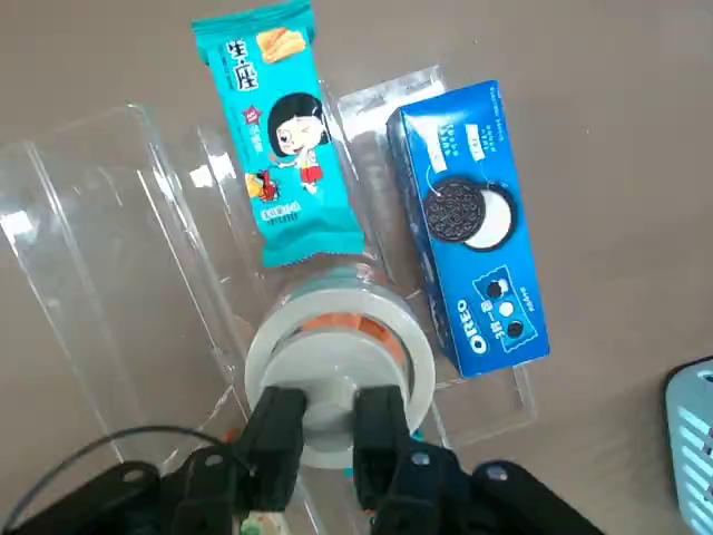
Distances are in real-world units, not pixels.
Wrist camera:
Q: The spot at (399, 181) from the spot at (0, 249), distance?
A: 30.2 cm
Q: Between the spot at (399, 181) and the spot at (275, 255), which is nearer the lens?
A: the spot at (275, 255)
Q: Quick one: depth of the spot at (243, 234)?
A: 33.2 cm
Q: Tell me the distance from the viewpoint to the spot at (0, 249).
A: 32.0 cm
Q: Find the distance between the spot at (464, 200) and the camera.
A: 25.7 cm
